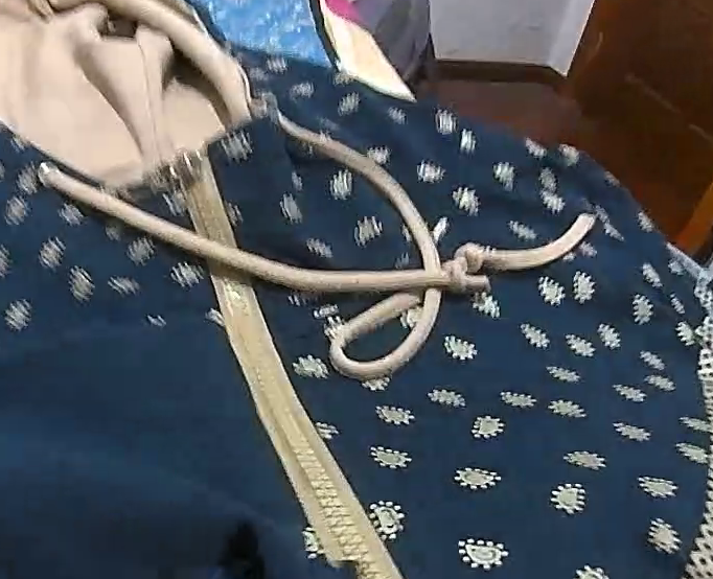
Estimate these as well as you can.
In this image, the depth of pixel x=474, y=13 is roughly 1.87 m.
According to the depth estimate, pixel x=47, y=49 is 0.31 m from the camera.
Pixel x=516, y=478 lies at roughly 0.17 m from the camera.
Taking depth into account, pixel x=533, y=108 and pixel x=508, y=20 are 0.31 m apart.
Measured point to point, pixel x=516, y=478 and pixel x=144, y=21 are 0.29 m apart.
